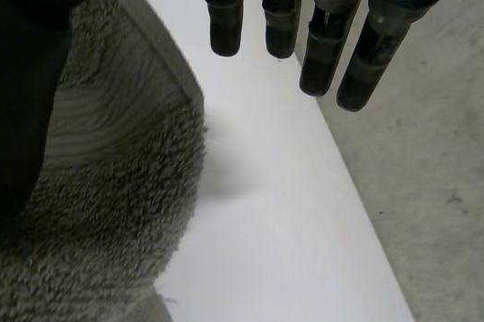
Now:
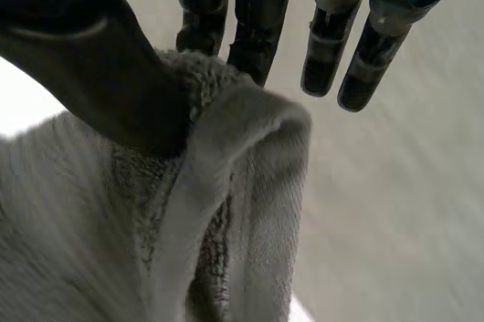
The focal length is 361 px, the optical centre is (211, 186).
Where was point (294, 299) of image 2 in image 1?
[408, 321]
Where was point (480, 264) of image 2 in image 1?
out of view
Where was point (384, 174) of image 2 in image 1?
out of view
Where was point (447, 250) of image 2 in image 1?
out of view
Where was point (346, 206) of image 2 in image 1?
out of view
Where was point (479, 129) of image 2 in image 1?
out of view
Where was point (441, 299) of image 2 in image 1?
out of view
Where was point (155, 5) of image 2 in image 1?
out of view
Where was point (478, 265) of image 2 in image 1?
out of view
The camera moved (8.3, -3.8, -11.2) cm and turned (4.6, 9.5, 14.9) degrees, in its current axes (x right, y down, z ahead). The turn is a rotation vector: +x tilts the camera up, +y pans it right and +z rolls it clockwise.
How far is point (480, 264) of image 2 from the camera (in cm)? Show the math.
Same point in image 1: out of view, so can't triangulate
Depth ~ 52.7 cm
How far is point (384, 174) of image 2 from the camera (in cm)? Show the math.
Same point in image 1: out of view, so can't triangulate
Depth ~ 55.4 cm
